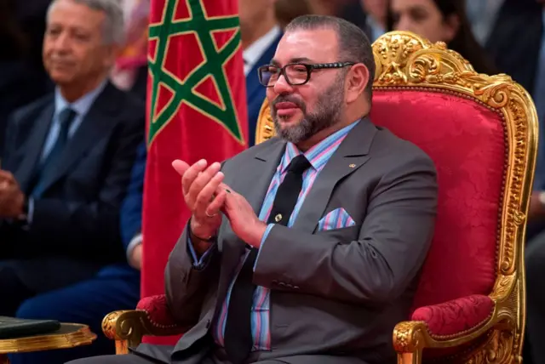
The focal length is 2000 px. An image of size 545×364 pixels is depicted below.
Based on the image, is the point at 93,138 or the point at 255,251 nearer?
the point at 255,251

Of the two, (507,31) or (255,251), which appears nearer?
(255,251)

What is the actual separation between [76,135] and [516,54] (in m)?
1.86

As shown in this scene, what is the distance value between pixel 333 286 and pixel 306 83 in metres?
0.74

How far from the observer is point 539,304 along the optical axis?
6.72 metres

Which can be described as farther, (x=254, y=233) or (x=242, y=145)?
(x=242, y=145)

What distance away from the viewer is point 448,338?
16.0 feet

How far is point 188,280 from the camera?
521 cm

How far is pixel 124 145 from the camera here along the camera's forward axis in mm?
8195

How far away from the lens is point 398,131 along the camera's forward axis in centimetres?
567

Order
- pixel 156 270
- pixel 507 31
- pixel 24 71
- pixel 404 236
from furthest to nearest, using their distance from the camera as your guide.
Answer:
pixel 24 71 → pixel 507 31 → pixel 156 270 → pixel 404 236

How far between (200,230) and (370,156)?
487 mm

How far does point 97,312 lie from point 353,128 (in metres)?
2.37

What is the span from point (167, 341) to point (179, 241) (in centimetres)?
110

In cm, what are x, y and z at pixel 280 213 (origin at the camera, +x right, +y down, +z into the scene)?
(2, 8, 512)

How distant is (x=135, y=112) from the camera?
8.41m

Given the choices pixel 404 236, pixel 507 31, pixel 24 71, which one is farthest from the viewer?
pixel 24 71

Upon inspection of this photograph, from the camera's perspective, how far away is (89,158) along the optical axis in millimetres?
8156

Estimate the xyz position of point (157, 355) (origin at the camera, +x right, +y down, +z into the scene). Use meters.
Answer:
(-0.30, 0.45, 5.14)

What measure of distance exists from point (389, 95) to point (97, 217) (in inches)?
93.4

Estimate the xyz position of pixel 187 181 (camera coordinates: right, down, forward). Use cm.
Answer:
(-21, 0, 489)

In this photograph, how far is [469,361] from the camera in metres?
5.26

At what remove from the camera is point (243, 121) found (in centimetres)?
661
